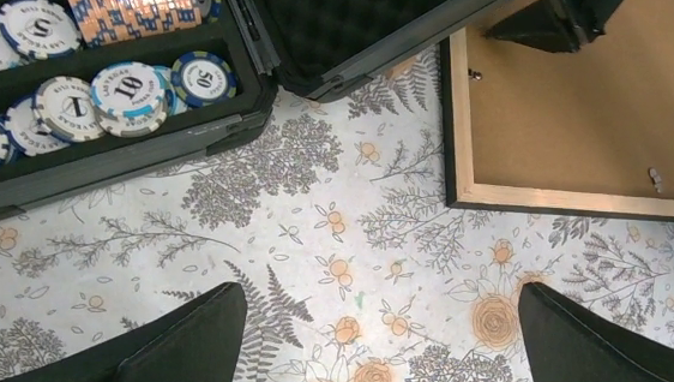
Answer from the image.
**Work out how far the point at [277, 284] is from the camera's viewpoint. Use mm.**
357 millimeters

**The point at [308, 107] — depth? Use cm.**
39.8 centimeters

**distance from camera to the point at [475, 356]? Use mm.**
369 millimeters

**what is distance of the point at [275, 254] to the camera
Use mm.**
363 millimeters

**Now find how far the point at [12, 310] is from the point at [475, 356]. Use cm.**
30.4 centimeters

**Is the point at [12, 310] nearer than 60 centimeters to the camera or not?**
yes

